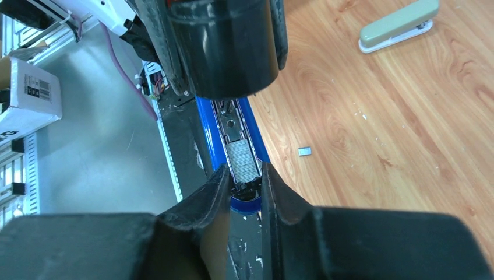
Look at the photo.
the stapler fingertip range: 36.5 cm
